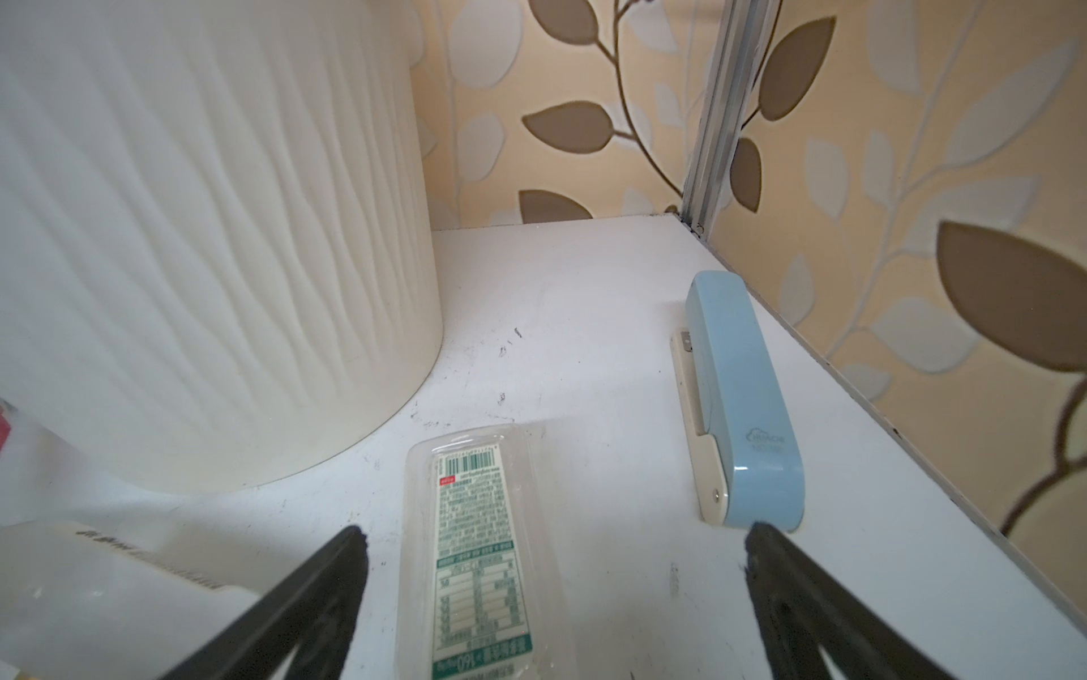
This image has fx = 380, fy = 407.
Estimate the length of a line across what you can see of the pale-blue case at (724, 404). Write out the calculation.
True size ≈ 6.1 cm
Edge pixels: (682, 413), (781, 394)
Size in the image = √((781 - 682)² + (413 - 394)²) = 101 px
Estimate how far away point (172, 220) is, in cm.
12.9
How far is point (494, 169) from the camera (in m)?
0.462
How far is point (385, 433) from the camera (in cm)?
24.1
